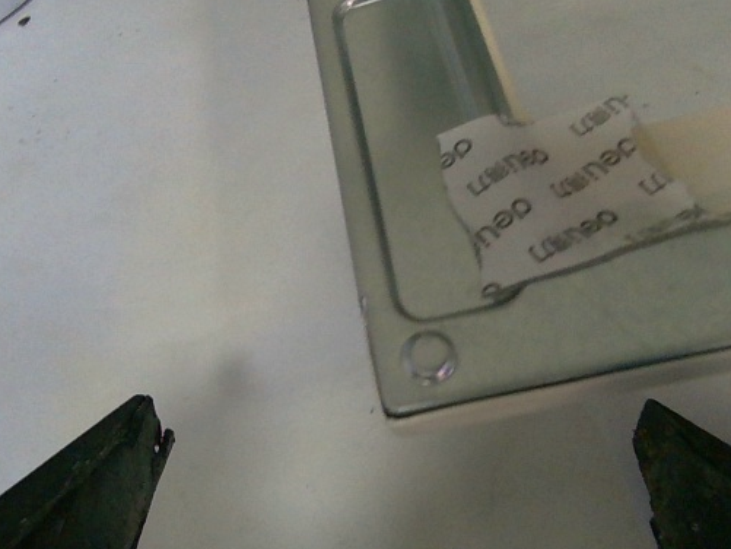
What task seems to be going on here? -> Handling a metal part
What's the z-distance of the spot at <544, 216> from the camera? -> Depth: 8.4cm.
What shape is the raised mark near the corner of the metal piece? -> The raised mark is round, like a small ring.
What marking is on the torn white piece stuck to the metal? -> Repeated dark printed lettering
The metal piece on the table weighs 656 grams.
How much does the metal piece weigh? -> The metal piece weighs 656 grams.
